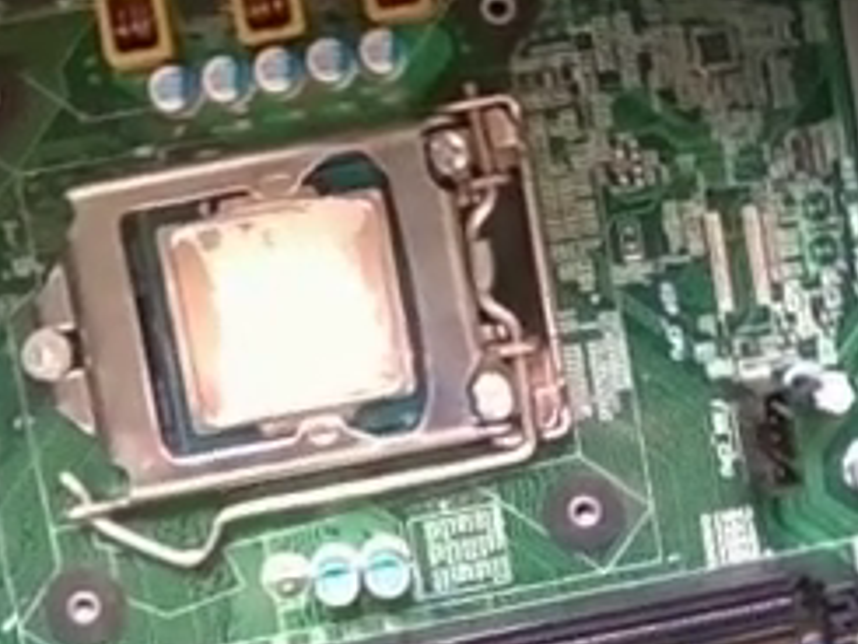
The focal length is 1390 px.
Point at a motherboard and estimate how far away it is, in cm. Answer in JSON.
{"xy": [96, 19], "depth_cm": 19.7}
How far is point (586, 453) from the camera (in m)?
0.205
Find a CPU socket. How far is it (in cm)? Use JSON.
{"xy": [306, 323], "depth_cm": 19.6}
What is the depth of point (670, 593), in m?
0.204
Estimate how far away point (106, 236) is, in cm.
19.5
